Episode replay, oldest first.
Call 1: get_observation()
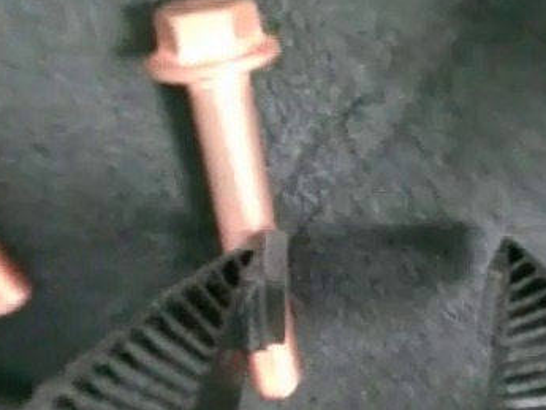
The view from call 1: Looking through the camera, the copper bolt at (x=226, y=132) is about 11.5 cm away.
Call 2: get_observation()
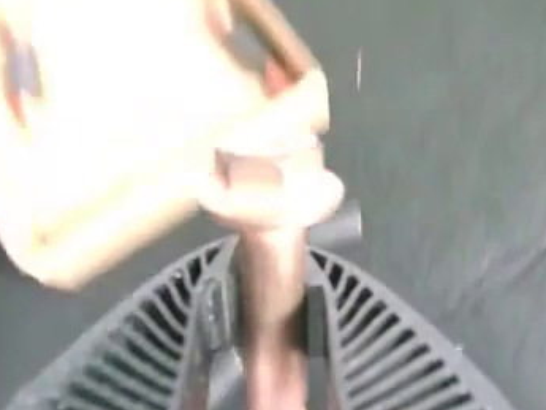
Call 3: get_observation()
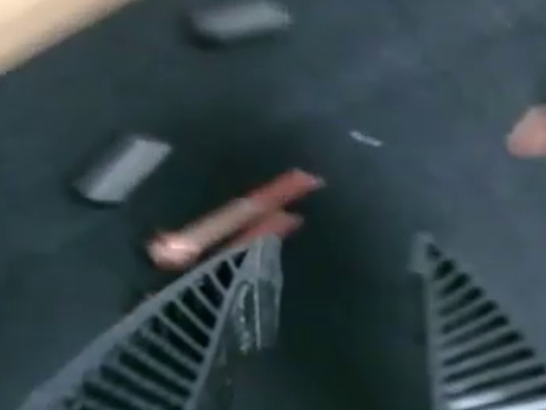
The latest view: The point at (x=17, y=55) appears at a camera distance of 31.9 cm.
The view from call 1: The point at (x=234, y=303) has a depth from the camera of 10.7 cm.
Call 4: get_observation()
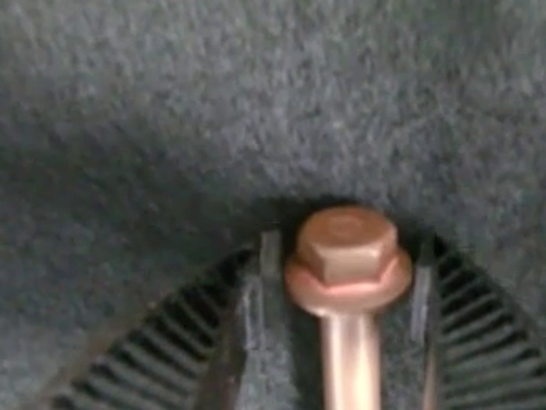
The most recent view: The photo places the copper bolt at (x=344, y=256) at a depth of 11.6 cm.
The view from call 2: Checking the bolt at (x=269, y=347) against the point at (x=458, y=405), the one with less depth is the point at (x=458, y=405).
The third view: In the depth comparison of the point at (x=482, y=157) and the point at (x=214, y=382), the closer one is the point at (x=214, y=382).
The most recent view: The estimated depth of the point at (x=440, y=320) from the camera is 10.3 cm.
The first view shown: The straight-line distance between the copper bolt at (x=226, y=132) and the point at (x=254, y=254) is 2.1 cm.
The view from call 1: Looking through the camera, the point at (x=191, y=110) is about 12.0 cm away.
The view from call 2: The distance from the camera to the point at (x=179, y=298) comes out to 11.5 cm.
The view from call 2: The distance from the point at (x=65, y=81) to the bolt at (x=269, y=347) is 32.2 cm.
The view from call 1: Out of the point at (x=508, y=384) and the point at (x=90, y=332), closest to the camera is the point at (x=508, y=384).
